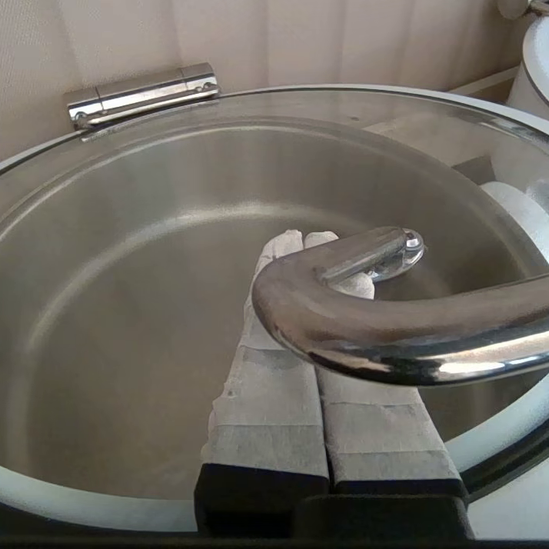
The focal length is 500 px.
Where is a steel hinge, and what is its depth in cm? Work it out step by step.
Location: (101, 104)
Edges: (69, 112), (215, 75)
Size in the image = √((215 − 69)² + (112 − 75)²) = 151 px
Actual size ≈ 11.3 cm
Distance = focal length × actual size / size in the image = 500 × 11.3 / 151 = 37.4 cm
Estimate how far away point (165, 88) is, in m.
0.377
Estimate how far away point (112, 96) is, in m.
0.367
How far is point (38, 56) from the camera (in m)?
0.342
